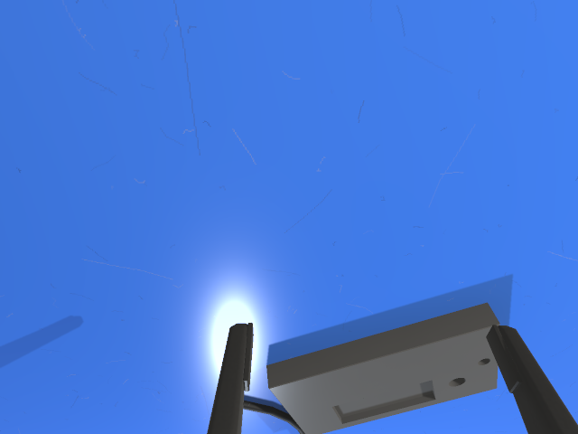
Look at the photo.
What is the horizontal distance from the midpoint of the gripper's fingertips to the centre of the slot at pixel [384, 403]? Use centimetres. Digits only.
20.9
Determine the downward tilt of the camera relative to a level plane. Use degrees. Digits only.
48
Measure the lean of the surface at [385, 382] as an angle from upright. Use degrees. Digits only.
90
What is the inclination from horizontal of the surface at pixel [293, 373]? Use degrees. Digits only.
90
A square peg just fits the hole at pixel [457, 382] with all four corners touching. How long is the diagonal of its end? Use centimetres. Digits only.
1.2
